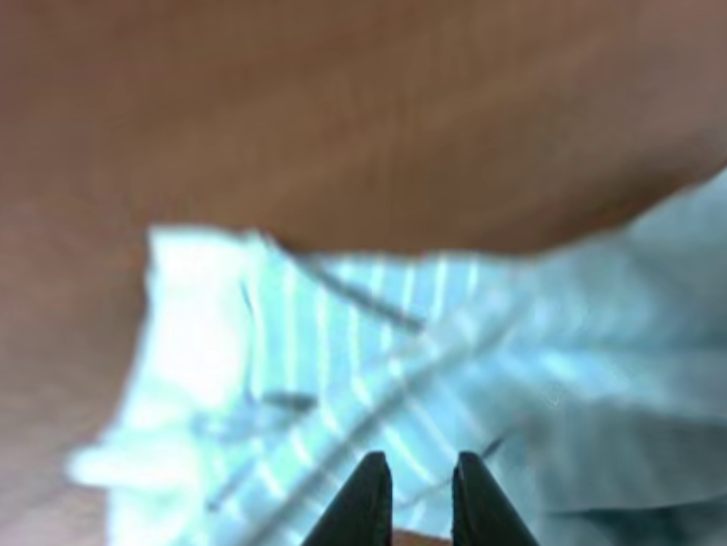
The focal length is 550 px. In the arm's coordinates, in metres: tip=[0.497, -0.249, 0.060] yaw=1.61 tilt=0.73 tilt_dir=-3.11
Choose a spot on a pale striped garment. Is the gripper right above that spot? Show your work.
Pale striped garment: at (688, 392)
Going straight down, the gripper lands at: (420, 463)
Offset right in the image: about 0.082 m
Offset up in the image: about 0.022 m
Image right, in the arm's axes = (cos(yaw), sin(yaw)) = (cos(1.61), sin(1.61)) = (-0.039, 0.999)
Image up, in the arm's axes = (-sin(yaw), cos(yaw)) = (-0.999, -0.039)
Move = offset right * image right + offset up * image up = 0.082 * (-0.039, 0.999) + 0.022 * (-0.999, -0.039) = (-0.025, 0.081) m
New position = tip + move = (0.497, -0.249) + (-0.025, 0.081) = (0.472, -0.168) m
Distance to move = sqrt((-0.025)^2 + 0.081^2) = 0.085 m
Lined up (within 0.02 m)? 0.085 >= 0.02, so no
